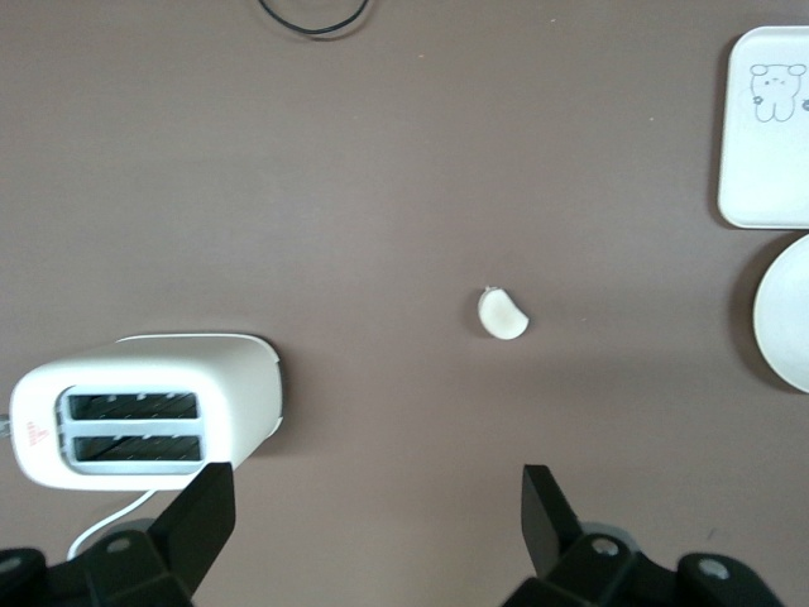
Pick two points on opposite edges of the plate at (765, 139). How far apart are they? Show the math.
Real span: about 22.4 cm
Edge pixels: (763, 28), (763, 228)
Apparent span = 228 - 28 = 200 px
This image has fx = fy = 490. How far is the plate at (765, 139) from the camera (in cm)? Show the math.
Depth = focal length * real span / apparent span = 490 * 22.4 / 200 = 54.9 cm
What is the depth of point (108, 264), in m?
0.599
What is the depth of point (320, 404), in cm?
60.3
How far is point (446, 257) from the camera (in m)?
0.588
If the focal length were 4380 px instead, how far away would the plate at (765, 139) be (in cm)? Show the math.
Depth = focal length * real span / apparent span = 4380 * 22.4 / 200 = 490.6 cm
